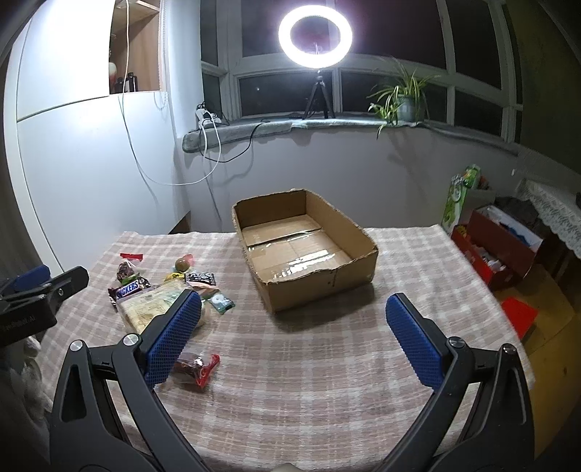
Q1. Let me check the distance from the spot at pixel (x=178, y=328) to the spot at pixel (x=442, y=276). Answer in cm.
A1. 37.1 centimeters

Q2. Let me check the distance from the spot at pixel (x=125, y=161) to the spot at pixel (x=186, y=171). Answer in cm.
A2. 32.0 centimeters

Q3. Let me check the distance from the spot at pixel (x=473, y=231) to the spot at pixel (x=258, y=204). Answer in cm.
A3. 73.6 centimeters

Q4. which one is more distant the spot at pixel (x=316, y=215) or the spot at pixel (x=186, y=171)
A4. the spot at pixel (x=186, y=171)

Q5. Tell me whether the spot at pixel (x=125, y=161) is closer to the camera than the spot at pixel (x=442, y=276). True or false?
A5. false

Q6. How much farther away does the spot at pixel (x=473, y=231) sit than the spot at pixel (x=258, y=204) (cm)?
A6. 14.5 centimeters

